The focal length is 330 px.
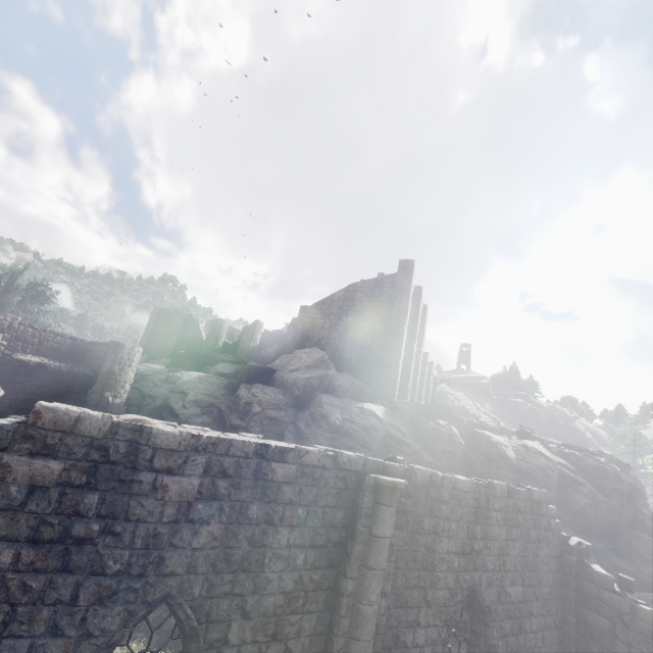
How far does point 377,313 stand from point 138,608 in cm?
2502

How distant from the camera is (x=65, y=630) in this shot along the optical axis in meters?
5.07

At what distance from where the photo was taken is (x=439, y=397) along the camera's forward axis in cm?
4756

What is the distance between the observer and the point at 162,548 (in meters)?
5.81

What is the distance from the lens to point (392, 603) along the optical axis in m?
8.00

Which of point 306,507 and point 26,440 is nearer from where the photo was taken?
point 26,440

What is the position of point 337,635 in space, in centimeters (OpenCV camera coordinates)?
(23, 651, 689)

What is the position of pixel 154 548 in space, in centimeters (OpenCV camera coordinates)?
(-303, 391, 575)

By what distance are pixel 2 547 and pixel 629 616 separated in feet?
53.1

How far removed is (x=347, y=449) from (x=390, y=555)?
10.4 m

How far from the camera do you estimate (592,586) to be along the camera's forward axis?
11.0 meters

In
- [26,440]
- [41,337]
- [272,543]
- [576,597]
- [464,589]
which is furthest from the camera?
[41,337]

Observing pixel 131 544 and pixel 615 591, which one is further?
pixel 615 591

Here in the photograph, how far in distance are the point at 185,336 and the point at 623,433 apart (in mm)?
69345

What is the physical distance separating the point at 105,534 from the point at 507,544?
11100mm

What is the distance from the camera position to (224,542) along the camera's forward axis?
6324 mm

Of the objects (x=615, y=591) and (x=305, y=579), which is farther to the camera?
(x=615, y=591)

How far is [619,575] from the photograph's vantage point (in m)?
10.9

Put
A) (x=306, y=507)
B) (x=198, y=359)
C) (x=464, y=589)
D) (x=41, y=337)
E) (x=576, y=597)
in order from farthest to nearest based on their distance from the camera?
(x=198, y=359), (x=41, y=337), (x=576, y=597), (x=464, y=589), (x=306, y=507)

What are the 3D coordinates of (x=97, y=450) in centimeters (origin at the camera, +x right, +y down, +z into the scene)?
(-391, 212, 557)

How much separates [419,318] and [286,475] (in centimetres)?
2793

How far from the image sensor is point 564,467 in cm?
2005

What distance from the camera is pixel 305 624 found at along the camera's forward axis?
272 inches
